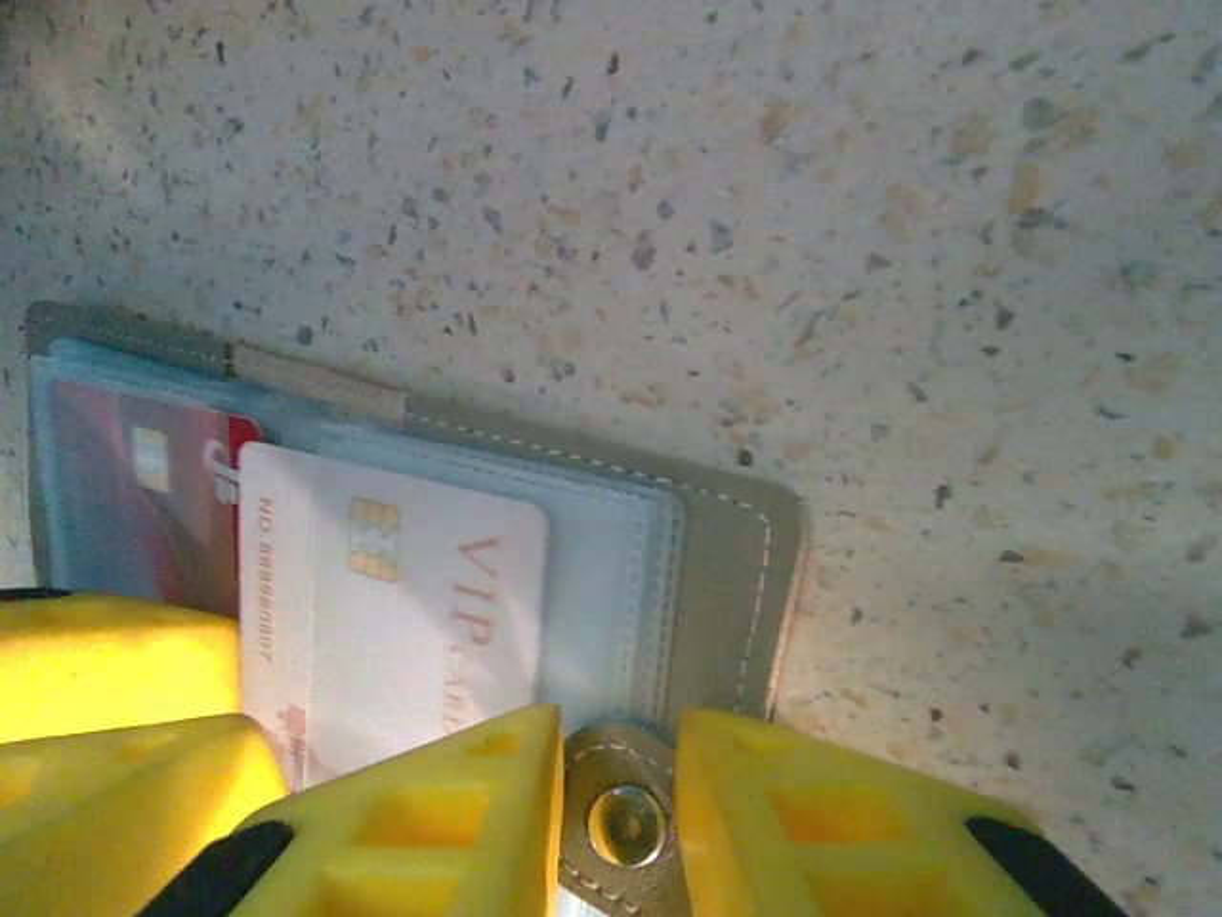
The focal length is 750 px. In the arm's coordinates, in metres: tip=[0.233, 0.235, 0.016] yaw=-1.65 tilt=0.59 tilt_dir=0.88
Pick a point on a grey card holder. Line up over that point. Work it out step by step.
Grey card holder: at (745, 524)
Spot straight below the gripper: (626, 742)
Gap right in the picture ≈ 0.013 m
Gap up in the picture ≈ 0.027 m
Picture right, in the arm's axes = (cos(yaw), sin(yaw)) = (cos(-1.65), sin(-1.65)) = (-0.079, -0.997)
Picture up, in the arm's axes = (-sin(yaw), cos(yaw)) = (0.997, -0.079)
Move = gap right × picture right + gap up × picture up = 0.013 × (-0.079, -0.997) + 0.027 × (0.997, -0.079) = (0.026, -0.015) m
Target = tip + move = (0.233, 0.235) + (0.026, -0.015) = (0.259, 0.220) m
Distance to move = √(0.026² + (-0.015)²) = 0.030 m
Lined up already (within 0.02 m)? 0.030 ≥ 0.02, so no
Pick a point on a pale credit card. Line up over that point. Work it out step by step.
Pale credit card: at (392, 587)
Spot straight below the gripper: (626, 742)
Gap right in the picture ≈ -0.036 m
Gap up in the picture ≈ 0.015 m
Picture right, in the arm's axes = (cos(yaw), sin(yaw)) = (cos(-1.65), sin(-1.65)) = (-0.079, -0.997)
Picture up, in the arm's axes = (-sin(yaw), cos(yaw)) = (0.997, -0.079)
Move = gap right × picture right + gap up × picture up = -0.036 × (-0.079, -0.997) + 0.015 × (0.997, -0.079) = (0.018, 0.035) m
Target = tip + move = (0.233, 0.235) + (0.018, 0.035) = (0.251, 0.270) m
Distance to move = √(0.018² + 0.035²) = 0.039 m
Lined up already (within 0.02 m)? 0.039 ≥ 0.02, so no
